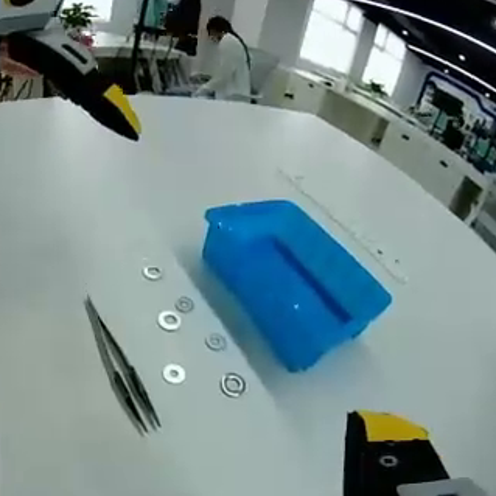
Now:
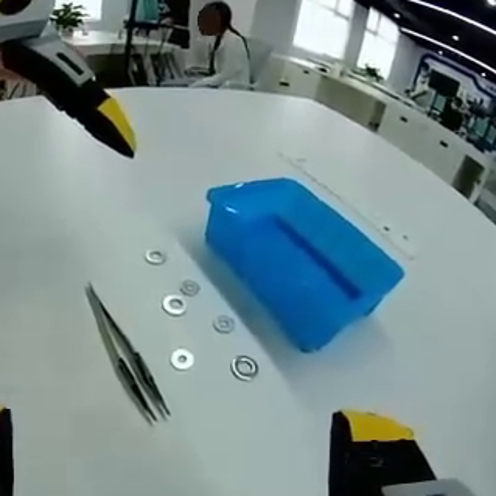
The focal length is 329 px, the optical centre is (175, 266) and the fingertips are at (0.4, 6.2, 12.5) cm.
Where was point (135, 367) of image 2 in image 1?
[129, 381]
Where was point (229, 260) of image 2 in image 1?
[224, 279]
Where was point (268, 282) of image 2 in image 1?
[260, 303]
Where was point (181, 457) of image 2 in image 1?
[170, 469]
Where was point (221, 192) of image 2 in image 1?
[220, 211]
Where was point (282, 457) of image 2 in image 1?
[267, 473]
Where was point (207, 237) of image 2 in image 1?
[204, 254]
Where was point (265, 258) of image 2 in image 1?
[259, 279]
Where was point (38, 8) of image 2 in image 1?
[46, 1]
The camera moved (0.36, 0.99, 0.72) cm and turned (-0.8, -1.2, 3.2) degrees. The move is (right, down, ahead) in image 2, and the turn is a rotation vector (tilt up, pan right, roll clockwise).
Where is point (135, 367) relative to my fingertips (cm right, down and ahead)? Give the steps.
In image 1: (129, 381)
Lens distortion: too large to triangulate
Estimated depth ≈ 21.3 cm
Right of the camera ≈ -2.7 cm
Down from the camera ≈ 6.8 cm
From the fingertips = (right, down, depth) - fingertips = (-2.7, 6.8, 21.3) - (0.4, 6.2, 12.5) = (-3.1, 0.6, 8.8) cm
If I closed now, would that point be between the fingertips? no
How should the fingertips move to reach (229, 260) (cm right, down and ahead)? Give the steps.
In image 1: (224, 279)
Lens distortion: too large to triangulate
Estimated depth ≈ 29.5 cm
Right of the camera = (x - centre x) · depth / focal length = (229 - 175) · 29.5 / 329 = 4.8 cm
Down from the camera = (y - centre y) · depth / focal length = (260 - 266) · 29.5 / 329 = -0.5 cm
From the fingertips = (right, down, depth) - fingertips = (4.8, -0.5, 29.5) - (0.4, 6.2, 12.5) = (4.4, -6.7, 17.0) cm
If I closed now, would that point be between the fingertips? no
